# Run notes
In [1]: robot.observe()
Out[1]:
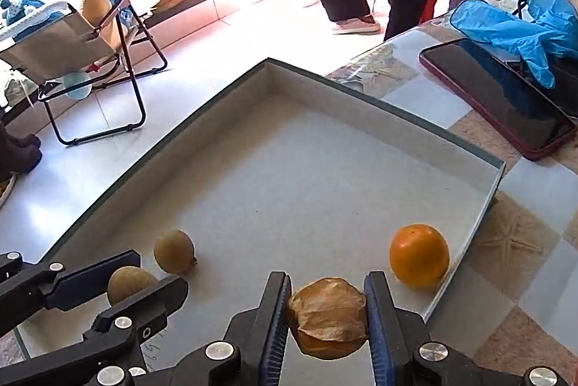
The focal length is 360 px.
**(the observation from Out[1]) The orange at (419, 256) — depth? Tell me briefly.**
Looking through the camera, the orange at (419, 256) is about 18.4 centimeters away.

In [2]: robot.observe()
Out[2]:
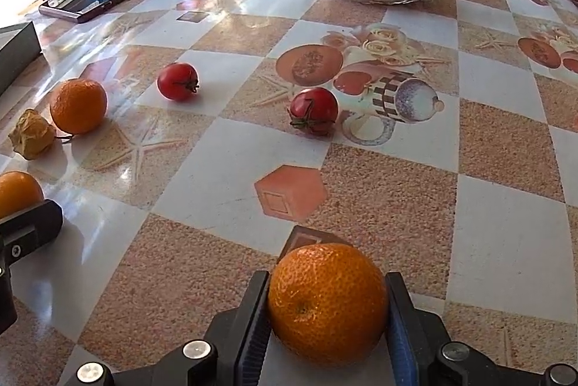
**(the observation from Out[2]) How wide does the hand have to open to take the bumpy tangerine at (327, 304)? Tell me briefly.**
In reality, the bumpy tangerine at (327, 304) is 3.5 centimeters wide.

